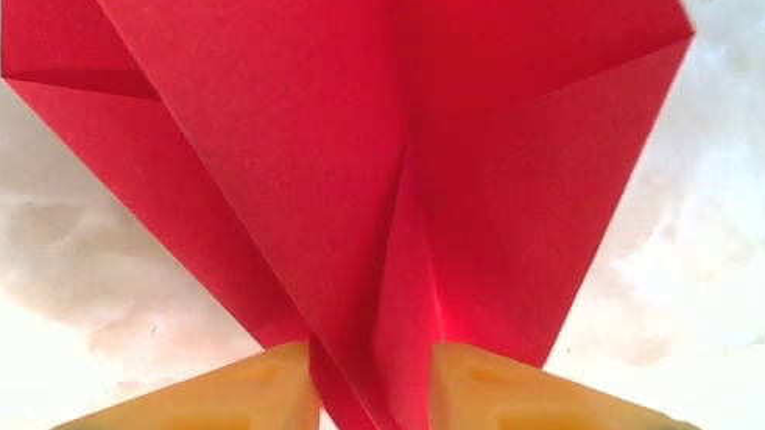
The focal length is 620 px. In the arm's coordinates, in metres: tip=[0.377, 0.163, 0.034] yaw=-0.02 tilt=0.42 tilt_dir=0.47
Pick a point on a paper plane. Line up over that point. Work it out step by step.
Paper plane: pixel (341, 22)
Spot straight below the gripper: (376, 370)
Error right in the picture ≈ -0.003 m
Error up in the picture ≈ 0.052 m
Picture right, in the arm's axes = (cos(yaw), sin(yaw)) = (cos(-0.02), sin(-0.02)) = (1.000, -0.020)
Picture up, in the arm's axes = (-sin(yaw), cos(yaw)) = (0.020, 1.000)
Move = error right * picture right + error up * picture up = -0.003 * (1.000, -0.020) + 0.052 * (0.020, 1.000) = (-0.002, 0.052) m
Target = tip + move = (0.377, 0.163) + (-0.002, 0.052) = (0.375, 0.215) m
Length of the move = sqrt((-0.002)^2 + 0.052^2) = 0.052 m
Already lined up (within 0.02 m)? 0.052 >= 0.02, so no
